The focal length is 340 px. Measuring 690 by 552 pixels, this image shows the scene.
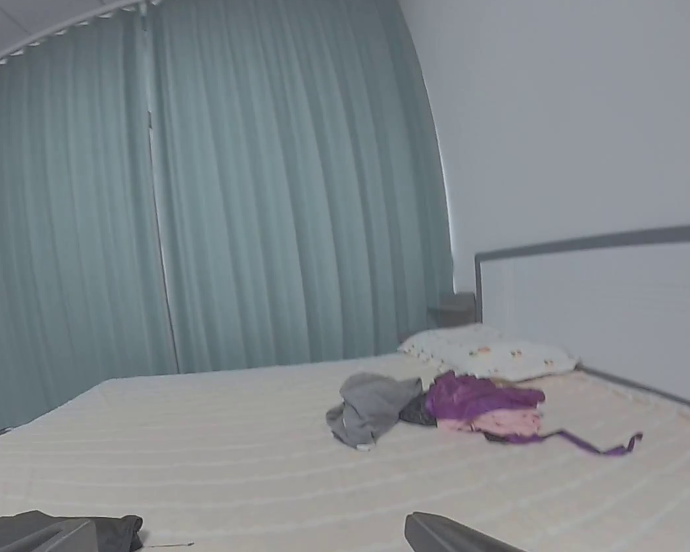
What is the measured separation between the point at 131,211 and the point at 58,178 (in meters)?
0.599

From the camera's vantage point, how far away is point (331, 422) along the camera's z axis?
81.4 centimetres

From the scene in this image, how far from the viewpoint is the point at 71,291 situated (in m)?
1.650

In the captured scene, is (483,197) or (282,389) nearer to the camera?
(282,389)

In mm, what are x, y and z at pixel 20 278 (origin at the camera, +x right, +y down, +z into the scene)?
(-2050, -101, 1575)

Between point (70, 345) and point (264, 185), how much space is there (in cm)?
155.3

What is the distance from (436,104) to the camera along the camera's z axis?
204.4 cm

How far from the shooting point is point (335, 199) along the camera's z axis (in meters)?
1.986

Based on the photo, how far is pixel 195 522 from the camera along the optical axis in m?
0.401

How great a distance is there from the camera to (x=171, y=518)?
0.401 meters

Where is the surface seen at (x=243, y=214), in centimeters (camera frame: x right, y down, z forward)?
(-55.3, -35.6, 188.2)

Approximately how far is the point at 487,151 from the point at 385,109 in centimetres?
70.5

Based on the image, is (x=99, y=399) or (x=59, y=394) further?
(x=59, y=394)

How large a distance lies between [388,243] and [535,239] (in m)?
0.846

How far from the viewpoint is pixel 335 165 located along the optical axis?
1992 mm

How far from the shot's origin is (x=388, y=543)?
384 mm

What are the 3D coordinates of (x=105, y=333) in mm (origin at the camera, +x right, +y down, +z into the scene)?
(-1411, 294, 1682)

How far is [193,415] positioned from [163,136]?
1.682 metres

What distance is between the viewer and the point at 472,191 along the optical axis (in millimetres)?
1825

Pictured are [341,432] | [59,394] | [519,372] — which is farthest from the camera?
[59,394]

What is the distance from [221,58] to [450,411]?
2.231 m

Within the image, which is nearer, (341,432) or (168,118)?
(341,432)

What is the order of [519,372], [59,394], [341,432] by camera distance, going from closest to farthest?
[341,432]
[519,372]
[59,394]
